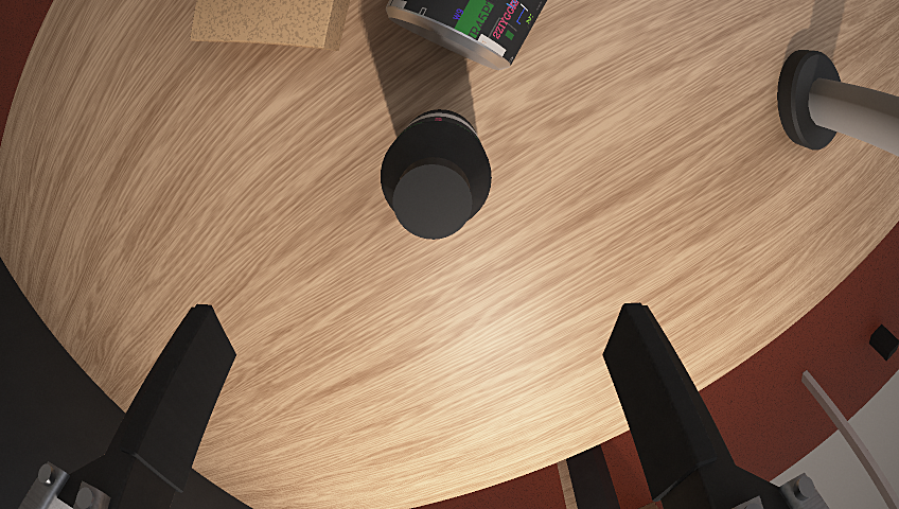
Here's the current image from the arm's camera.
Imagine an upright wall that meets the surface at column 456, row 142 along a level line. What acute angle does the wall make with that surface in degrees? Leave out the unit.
30

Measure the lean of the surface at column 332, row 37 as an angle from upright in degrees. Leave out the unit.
0

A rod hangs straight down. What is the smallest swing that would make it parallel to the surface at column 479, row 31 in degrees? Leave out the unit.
69

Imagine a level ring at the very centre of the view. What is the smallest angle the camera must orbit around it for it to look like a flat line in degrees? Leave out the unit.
63

